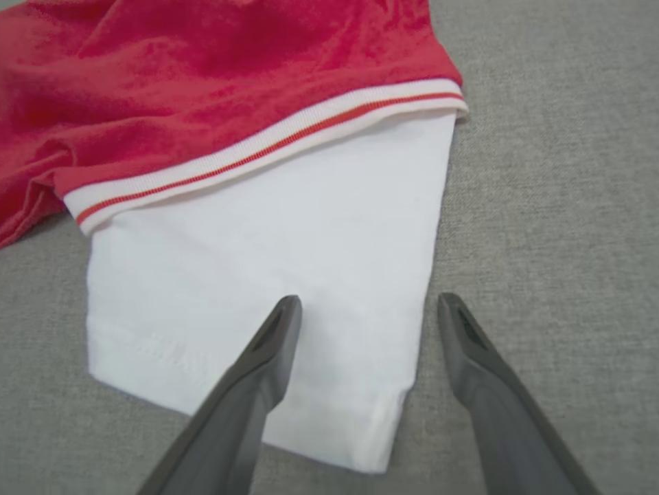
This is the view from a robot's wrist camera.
For this photo, is point 370,22 or point 530,60 closer to the camera? Answer: The closer one is point 530,60.
Is the white sleeve seen at 255,248 less than 300mm away from where the picture was taken? Yes or no? Answer: yes
Is point 640,71 out past 200mm from the camera? Yes or no? Answer: no
If I'm looking through this camera, how far away is point 85,207? [mm] Answer: Depth: 134mm.
Depth reading at point 390,253? [mm] Answer: Its depth is about 109mm.
Along the viewing direction, how far away is point 460,60? [mm] Answer: About 140mm.
Give the depth of point 493,76 relative to the camera. [mm] Answer: Depth: 130mm.
How far are point 460,60 and the white sleeve seen at 255,248 from each other? [mm] Answer: It's about 118mm.
